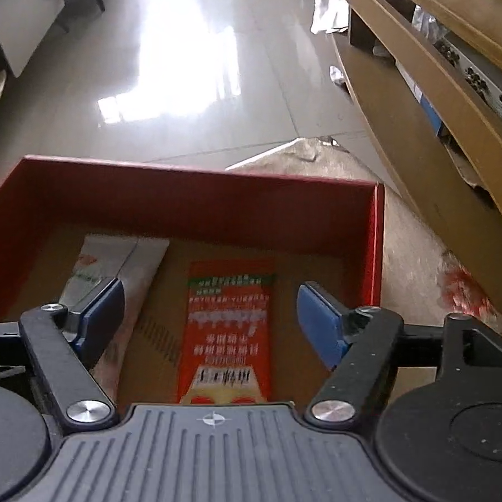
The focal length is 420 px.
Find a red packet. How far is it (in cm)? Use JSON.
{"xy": [225, 353], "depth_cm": 24.0}
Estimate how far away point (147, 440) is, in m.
0.05
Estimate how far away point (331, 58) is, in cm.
103.4
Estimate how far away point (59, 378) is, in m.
0.07
